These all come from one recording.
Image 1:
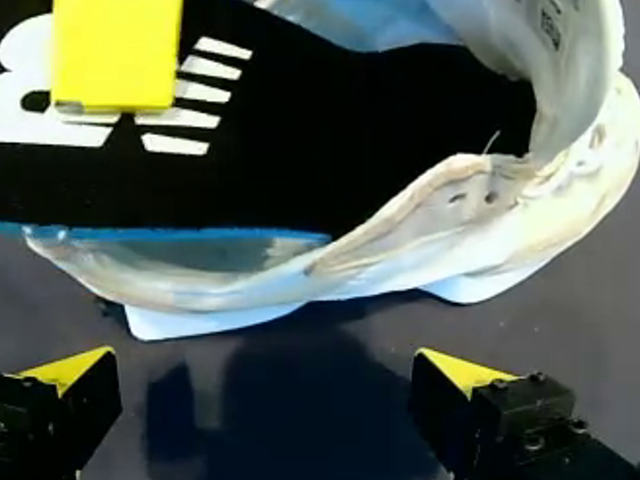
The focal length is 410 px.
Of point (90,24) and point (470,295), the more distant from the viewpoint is point (470,295).
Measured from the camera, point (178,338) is 7.1 in away.
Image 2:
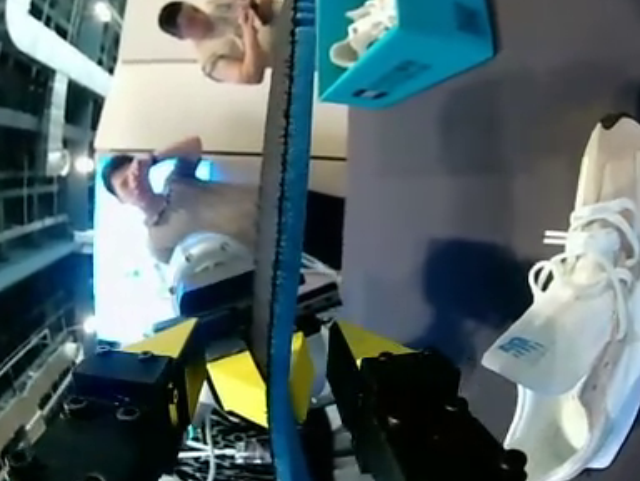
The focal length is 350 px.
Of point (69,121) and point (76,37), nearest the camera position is point (76,37).
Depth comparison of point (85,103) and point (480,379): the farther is point (85,103).
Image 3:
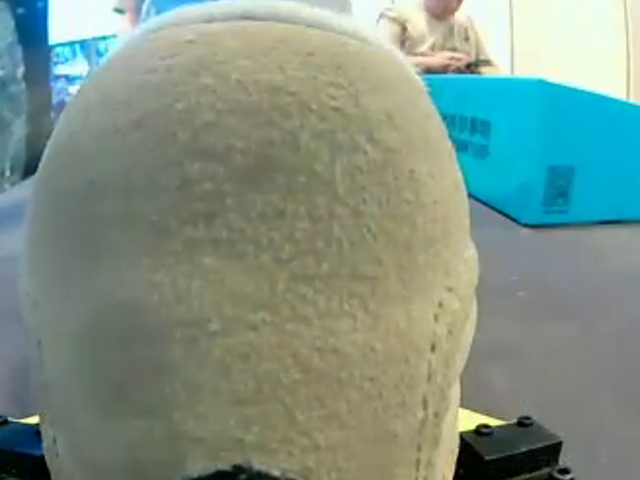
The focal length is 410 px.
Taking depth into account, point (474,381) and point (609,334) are 4.1 in apart.
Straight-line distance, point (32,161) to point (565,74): 122.2 in.
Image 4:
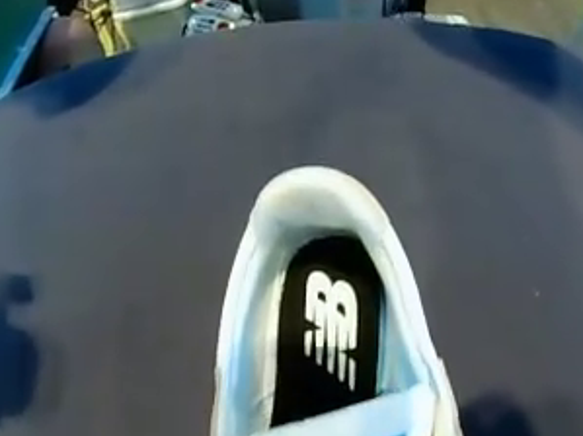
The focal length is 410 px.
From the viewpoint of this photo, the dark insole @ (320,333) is 8.1 in away.
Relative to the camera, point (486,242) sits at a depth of 10.3 in.
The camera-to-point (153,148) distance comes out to 13.0 in.
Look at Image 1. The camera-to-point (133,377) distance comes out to 6.9 in.
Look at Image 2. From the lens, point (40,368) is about 183.3 in away.
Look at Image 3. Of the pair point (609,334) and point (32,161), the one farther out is point (32,161).
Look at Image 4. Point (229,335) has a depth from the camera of 6.7 in.
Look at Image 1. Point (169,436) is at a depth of 6.7 in.
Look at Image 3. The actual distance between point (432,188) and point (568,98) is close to 14.7 in.
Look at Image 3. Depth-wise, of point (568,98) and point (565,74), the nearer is point (568,98).
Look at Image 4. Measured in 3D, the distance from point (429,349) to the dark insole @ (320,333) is 2.7 in.
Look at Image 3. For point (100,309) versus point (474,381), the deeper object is point (474,381).
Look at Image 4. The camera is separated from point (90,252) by 11.6 in.
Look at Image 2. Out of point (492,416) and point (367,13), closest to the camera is point (492,416).
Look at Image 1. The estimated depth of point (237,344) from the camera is 7.2 in.
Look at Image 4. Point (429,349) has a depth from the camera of 6.0 in.
